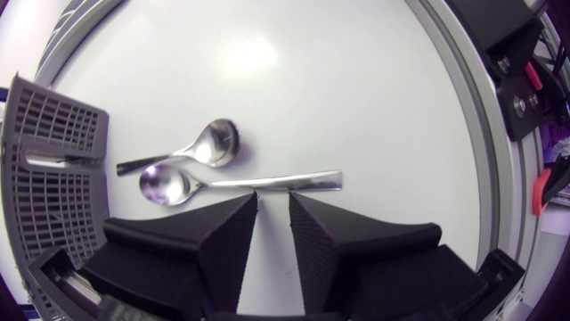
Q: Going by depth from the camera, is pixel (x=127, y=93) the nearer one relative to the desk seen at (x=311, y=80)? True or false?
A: false
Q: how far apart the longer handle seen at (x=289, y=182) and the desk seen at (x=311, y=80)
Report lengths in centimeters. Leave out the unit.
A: 6.2
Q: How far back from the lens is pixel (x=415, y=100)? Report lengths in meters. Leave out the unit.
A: 0.108
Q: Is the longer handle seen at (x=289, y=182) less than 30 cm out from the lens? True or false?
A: true
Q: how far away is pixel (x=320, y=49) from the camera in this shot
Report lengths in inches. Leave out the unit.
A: 4.7
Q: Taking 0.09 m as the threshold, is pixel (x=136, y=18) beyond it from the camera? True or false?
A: true
